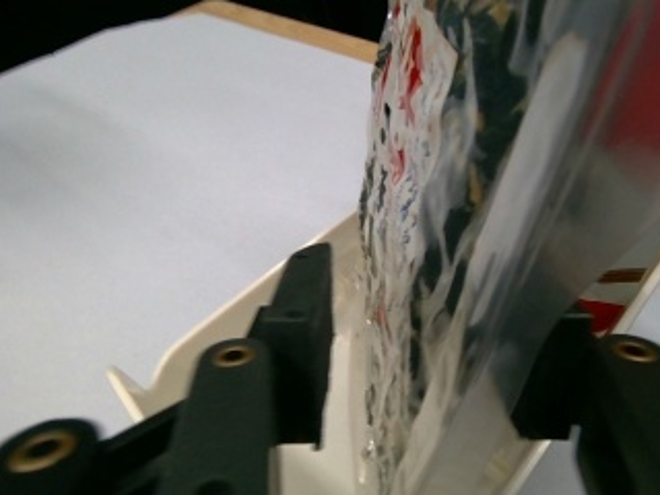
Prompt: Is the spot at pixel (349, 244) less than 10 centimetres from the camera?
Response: no

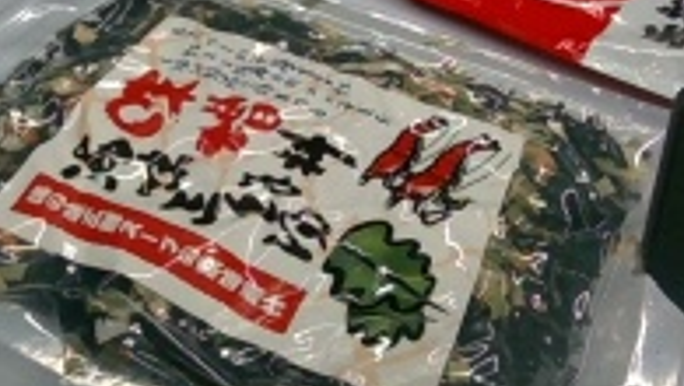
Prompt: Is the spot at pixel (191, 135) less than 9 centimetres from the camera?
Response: no

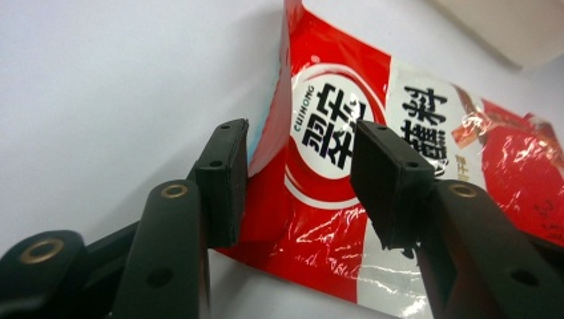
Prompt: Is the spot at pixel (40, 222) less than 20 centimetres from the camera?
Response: yes

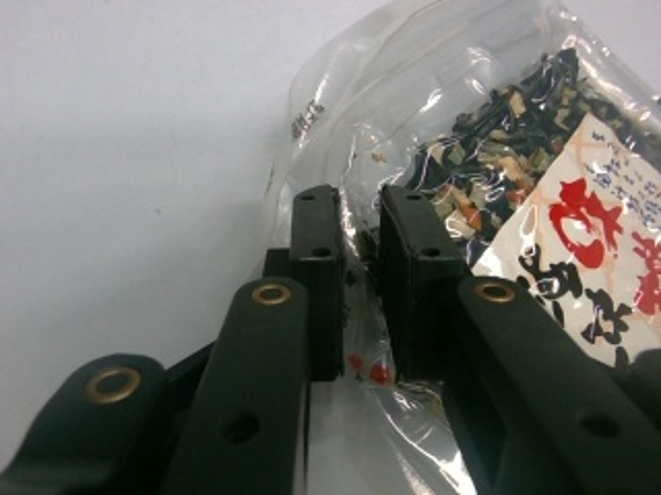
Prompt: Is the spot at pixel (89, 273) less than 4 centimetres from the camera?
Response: no

